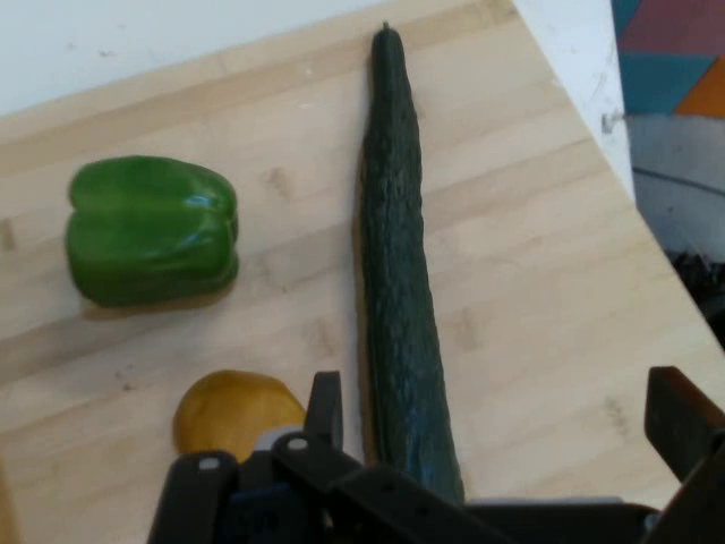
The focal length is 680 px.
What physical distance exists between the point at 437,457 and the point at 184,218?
0.541ft

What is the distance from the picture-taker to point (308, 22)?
0.464 meters

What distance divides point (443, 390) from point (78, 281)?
0.598ft

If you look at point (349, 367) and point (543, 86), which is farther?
point (543, 86)

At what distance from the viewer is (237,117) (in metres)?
0.422

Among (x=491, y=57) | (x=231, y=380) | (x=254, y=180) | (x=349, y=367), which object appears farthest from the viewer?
(x=491, y=57)

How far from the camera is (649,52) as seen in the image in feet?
3.288

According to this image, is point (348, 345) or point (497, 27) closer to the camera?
point (348, 345)

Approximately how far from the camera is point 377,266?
1.155ft

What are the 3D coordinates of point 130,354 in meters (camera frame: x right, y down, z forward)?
(-0.123, 0.044, 0.365)

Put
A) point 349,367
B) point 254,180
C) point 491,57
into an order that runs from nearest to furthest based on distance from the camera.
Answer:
point 349,367, point 254,180, point 491,57

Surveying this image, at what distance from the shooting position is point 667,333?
0.380 metres

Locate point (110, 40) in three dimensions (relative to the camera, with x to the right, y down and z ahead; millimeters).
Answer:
(-167, -153, 458)

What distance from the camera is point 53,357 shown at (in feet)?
1.193

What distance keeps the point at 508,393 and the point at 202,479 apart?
0.270 metres

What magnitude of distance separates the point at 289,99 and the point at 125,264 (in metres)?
0.164

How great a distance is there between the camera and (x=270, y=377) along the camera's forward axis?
32.7 centimetres

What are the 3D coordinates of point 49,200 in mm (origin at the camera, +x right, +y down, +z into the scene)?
(-181, -41, 398)

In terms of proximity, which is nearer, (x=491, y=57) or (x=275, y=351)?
(x=275, y=351)

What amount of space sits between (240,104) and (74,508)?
245 millimetres

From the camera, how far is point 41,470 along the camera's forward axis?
343 mm

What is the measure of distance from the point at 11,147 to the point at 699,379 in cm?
41.3

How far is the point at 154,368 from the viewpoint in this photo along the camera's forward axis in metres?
0.362
